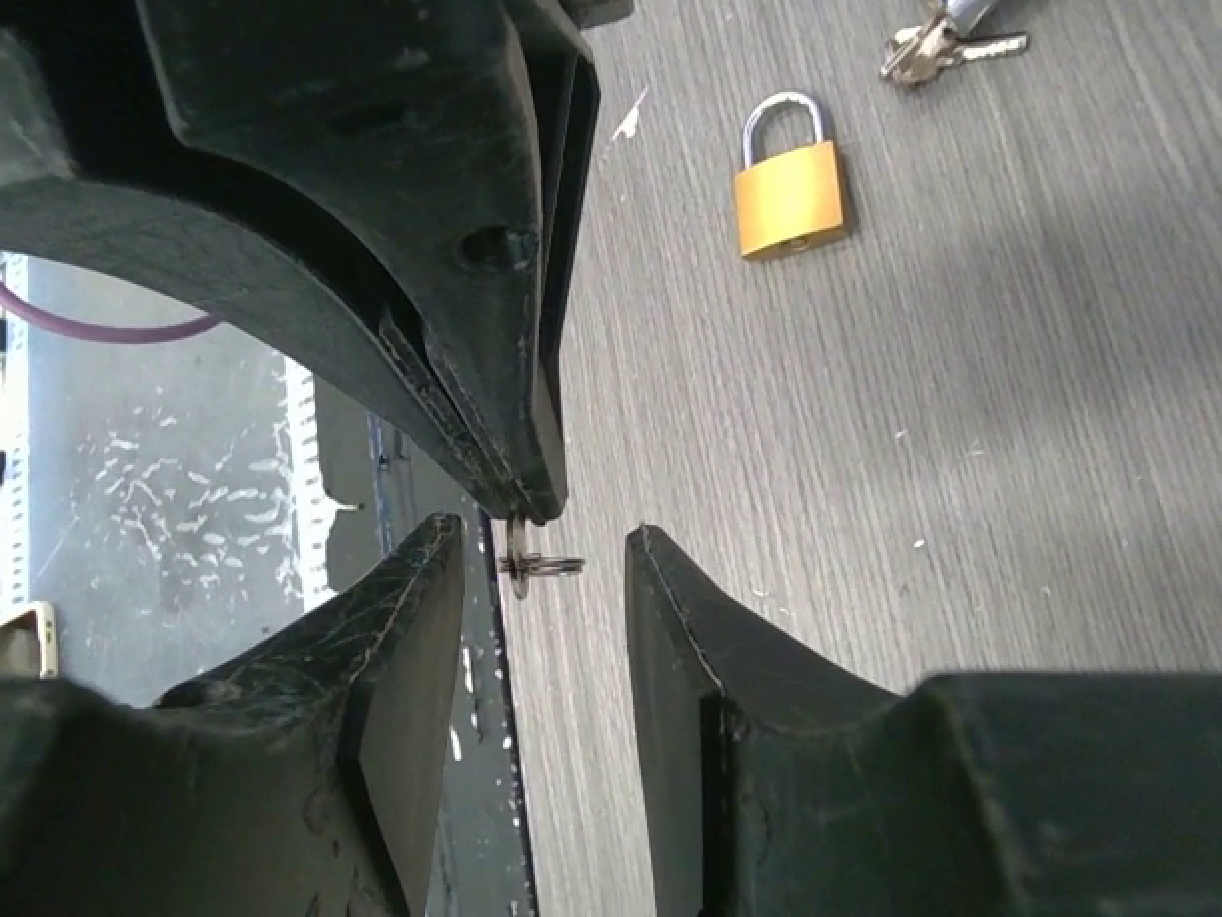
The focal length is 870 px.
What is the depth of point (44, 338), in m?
0.667
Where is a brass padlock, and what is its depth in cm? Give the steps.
Location: (787, 186)
Opposite edges: (736, 179), (837, 169)
Apparent size = sqrt((837 - 736)^2 + (179 - 169)^2) = 101 px
Real size ≈ 3.4 cm
Distance = focal length * real size / apparent size = 870 * 3.4 / 101 = 29.3 cm
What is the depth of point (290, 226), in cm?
8.6
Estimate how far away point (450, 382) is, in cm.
11.8
